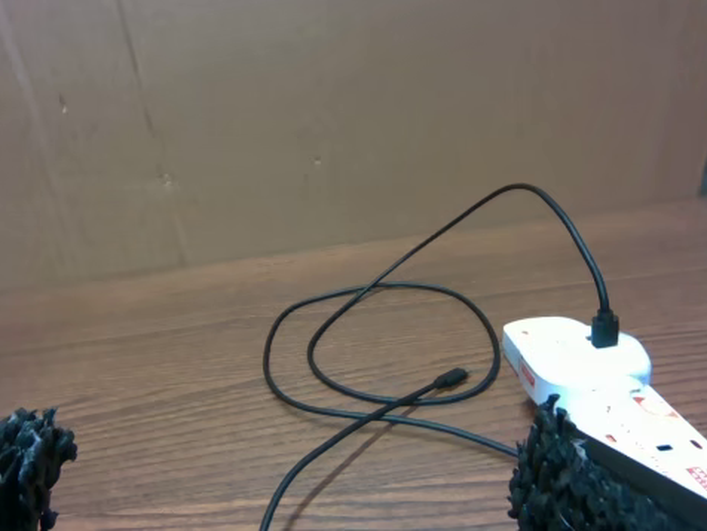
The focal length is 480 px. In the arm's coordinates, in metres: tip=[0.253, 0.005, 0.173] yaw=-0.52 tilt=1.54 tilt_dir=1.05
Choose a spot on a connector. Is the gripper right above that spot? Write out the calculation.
Connector: pixel (605, 323)
Going straight down, the gripper lands: below the picture
Gap right in the picture ≈ 0.168 m
Gap up in the picture ≈ 0.168 m
Picture right, in the arm's axes = (cos(yaw), sin(yaw)) = (cos(-0.52), sin(-0.52)) = (0.868, -0.497)
Picture up, in the arm's axes = (-sin(yaw), cos(yaw)) = (0.497, 0.868)
Move = gap right * picture right + gap up * picture up = 0.168 * (0.868, -0.497) + 0.168 * (0.497, 0.868) = (0.229, 0.062) m
New position = tip + move = (0.253, 0.005) + (0.229, 0.062) = (0.482, 0.067) m
Distance to move = sqrt(0.229^2 + 0.062^2) = 0.237 m
Lined up (within 0.02 m)? 0.237 >= 0.02, so no
